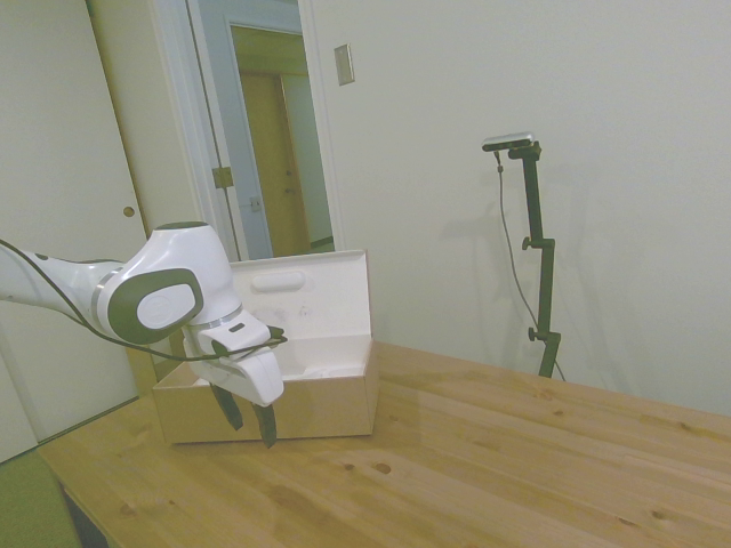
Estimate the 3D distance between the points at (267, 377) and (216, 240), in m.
0.19
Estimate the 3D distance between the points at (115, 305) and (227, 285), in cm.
14.3
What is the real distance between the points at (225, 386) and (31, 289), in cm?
27.1
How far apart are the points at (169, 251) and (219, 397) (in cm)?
27.2
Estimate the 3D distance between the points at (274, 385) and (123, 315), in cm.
20.7
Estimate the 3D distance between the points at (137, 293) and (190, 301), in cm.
6.2
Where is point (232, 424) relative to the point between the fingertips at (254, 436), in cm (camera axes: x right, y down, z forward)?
-3.9, -1.5, 1.5
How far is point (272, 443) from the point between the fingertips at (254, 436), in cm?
4.8
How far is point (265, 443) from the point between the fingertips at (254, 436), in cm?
5.3
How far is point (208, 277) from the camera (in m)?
0.58
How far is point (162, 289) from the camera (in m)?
0.53
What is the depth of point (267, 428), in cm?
65.9
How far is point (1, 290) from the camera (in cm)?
50.4
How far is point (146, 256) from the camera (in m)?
0.54
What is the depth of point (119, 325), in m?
0.51
